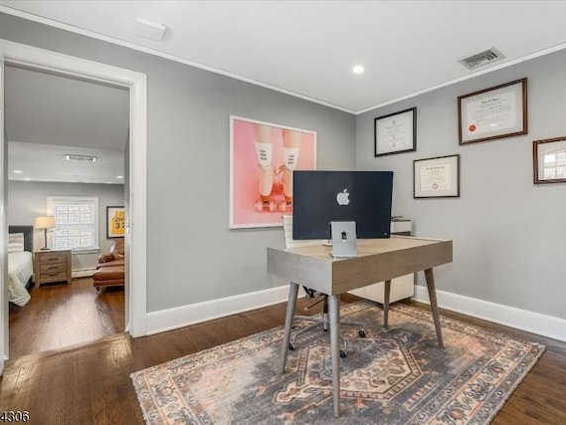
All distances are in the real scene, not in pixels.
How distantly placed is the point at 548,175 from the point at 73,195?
8743 millimetres

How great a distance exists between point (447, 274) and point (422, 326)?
0.79 metres

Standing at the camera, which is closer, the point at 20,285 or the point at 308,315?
the point at 308,315

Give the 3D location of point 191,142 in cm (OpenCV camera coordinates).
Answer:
(-81, -62, 267)

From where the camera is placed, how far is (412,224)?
3.33 meters

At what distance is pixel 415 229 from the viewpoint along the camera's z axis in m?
3.32

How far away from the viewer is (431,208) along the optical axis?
3.16m

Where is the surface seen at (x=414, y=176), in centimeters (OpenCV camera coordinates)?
(150, -41, 330)

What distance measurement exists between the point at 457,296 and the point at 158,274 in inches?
112

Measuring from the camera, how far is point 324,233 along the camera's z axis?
5.60 feet

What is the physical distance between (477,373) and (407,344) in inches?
18.9

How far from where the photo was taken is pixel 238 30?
7.03 ft

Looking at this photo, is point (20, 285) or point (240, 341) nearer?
point (240, 341)

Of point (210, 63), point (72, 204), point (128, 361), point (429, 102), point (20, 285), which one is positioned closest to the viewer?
point (128, 361)

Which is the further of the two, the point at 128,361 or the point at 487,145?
the point at 487,145

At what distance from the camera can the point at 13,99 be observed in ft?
9.70

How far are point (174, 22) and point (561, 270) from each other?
3475 mm

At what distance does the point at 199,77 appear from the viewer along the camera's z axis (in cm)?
270

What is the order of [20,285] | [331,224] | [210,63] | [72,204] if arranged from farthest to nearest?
1. [72,204]
2. [20,285]
3. [210,63]
4. [331,224]

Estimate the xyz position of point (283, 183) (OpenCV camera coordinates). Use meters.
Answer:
(0.02, -0.32, 3.25)

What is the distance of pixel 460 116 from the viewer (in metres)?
2.88

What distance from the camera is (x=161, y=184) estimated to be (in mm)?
2528

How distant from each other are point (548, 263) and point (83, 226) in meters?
8.66
